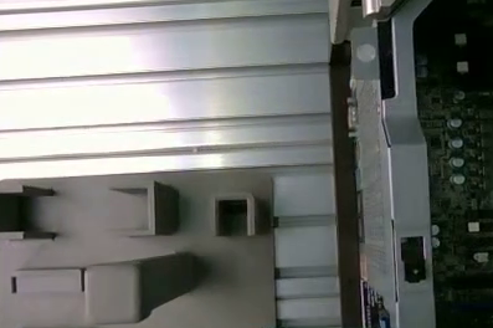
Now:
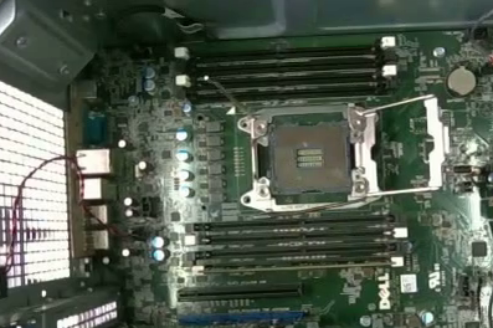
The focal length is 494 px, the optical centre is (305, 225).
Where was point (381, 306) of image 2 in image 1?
out of view
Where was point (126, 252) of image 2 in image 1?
hidden
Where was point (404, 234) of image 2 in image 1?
out of view
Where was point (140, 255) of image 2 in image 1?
hidden
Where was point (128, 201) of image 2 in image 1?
hidden
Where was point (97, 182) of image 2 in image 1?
hidden
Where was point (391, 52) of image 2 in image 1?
out of view
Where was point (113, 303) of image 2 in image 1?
hidden
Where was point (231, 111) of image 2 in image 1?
out of view
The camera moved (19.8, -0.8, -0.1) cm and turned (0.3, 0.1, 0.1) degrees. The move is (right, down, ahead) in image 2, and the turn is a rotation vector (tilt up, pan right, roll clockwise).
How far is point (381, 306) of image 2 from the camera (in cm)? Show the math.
Same point in image 1: out of view, so can't triangulate
Estimated depth ≈ 36.2 cm
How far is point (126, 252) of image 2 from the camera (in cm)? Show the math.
Same point in image 1: hidden, so can't triangulate
Estimated depth ≈ 35.4 cm
